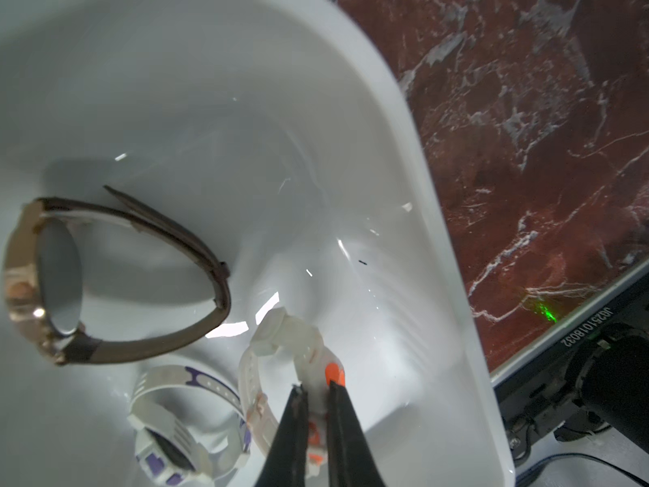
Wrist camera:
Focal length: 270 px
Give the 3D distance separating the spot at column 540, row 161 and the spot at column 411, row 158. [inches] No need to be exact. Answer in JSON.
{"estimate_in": 6}
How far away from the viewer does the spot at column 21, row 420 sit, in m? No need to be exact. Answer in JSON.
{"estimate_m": 0.09}
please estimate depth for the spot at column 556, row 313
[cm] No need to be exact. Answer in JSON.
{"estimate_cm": 21}
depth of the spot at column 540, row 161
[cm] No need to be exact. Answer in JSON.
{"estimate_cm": 16}
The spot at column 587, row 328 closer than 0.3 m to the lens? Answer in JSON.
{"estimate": true}
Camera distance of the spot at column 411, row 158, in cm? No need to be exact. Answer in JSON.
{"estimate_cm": 7}
